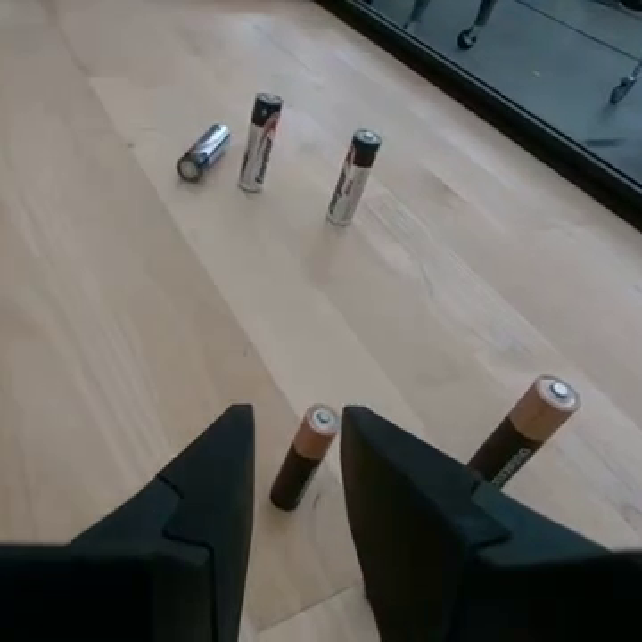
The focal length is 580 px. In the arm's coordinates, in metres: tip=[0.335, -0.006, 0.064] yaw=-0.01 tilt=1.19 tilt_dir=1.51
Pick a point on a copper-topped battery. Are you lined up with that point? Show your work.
Copper-topped battery: pixel (300, 457)
Spot straight below the gripper: (250, 590)
Offset right in the picture: about 0.010 m
Offset up in the picture: about 0.026 m
Picture right, in the arm's axes = (cos(yaw), sin(yaw)) = (cos(-0.01), sin(-0.01)) = (1.000, -0.010)
Picture up, in the arm's axes = (-sin(yaw), cos(yaw)) = (0.010, 1.000)
Move = offset right * picture right + offset up * picture up = 0.010 * (1.000, -0.010) + 0.026 * (0.010, 1.000) = (0.010, 0.026) m
Target = tip + move = (0.335, -0.006) + (0.010, 0.026) = (0.345, 0.020) m
Length of the move = sqrt(0.010^2 + 0.026^2) = 0.028 m
Lined up (within 0.02 m)? 0.028 >= 0.02, so no
